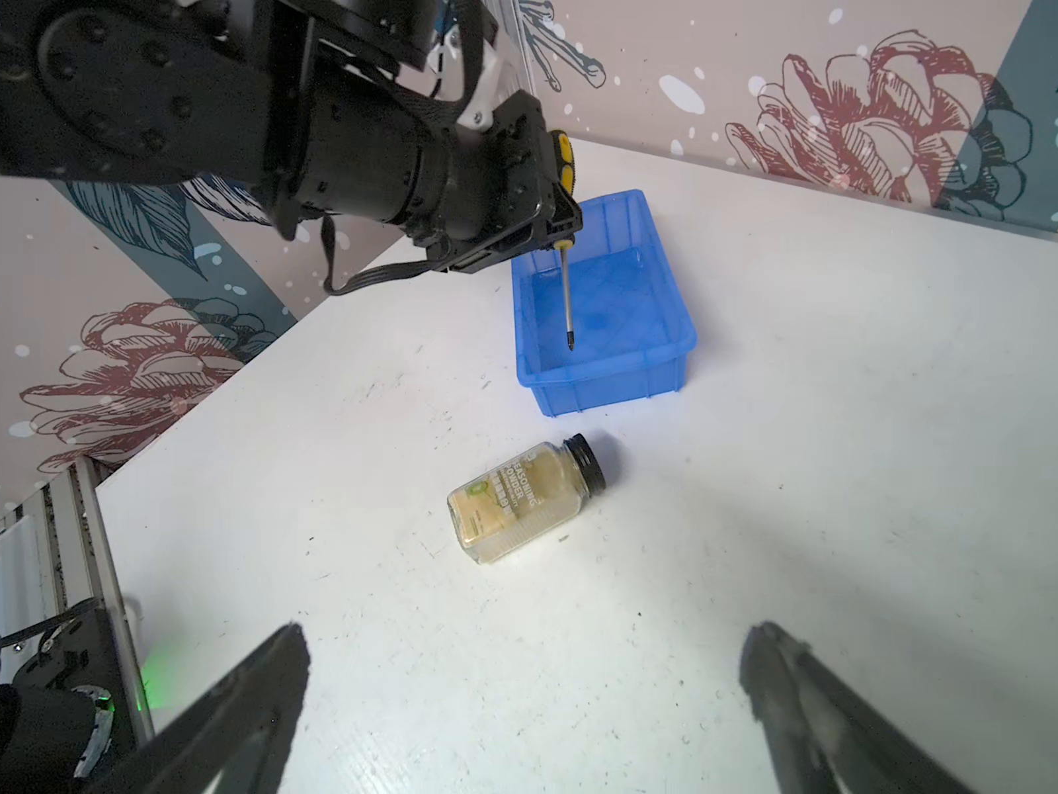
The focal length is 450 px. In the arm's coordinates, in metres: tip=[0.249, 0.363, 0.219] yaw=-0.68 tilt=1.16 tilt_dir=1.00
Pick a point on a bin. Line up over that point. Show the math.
Bin: at (611, 385)
Spot straight below the gripper: (609, 724)
Error right in the picture ≈ 0.028 m
Error up in the picture ≈ 0.200 m
Picture right, in the arm's axes = (cos(yaw), sin(yaw)) = (cos(-0.68), sin(-0.68)) = (0.778, -0.629)
Picture up, in the arm's axes = (-sin(yaw), cos(yaw)) = (0.629, 0.778)
Move = error right × picture right + error up × picture up = 0.028 × (0.778, -0.629) + 0.200 × (0.629, 0.778) = (0.148, 0.138) m
New position = tip + move = (0.249, 0.363) + (0.148, 0.138) = (0.397, 0.501) m
Length of the move = √(0.148² + 0.138²) = 0.202 m
Lined up before the move (within 0.02 m)? 0.202 ≥ 0.02, so no
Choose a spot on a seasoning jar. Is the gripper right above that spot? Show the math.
Seasoning jar: at (526, 504)
Spot straight below the gripper: (609, 724)
Error right in the picture ≈ -0.039 m
Error up in the picture ≈ 0.110 m
Picture right, in the arm's axes = (cos(yaw), sin(yaw)) = (cos(-0.68), sin(-0.68)) = (0.778, -0.629)
Picture up, in the arm's axes = (-sin(yaw), cos(yaw)) = (0.629, 0.778)
Move = error right × picture right + error up × picture up = -0.039 × (0.778, -0.629) + 0.110 × (0.629, 0.778) = (0.039, 0.110) m
New position = tip + move = (0.249, 0.363) + (0.039, 0.110) = (0.288, 0.473) m
Length of the move = √(0.039² + 0.110²) = 0.117 m
Lined up (within 0.02 m)? 0.117 ≥ 0.02, so no
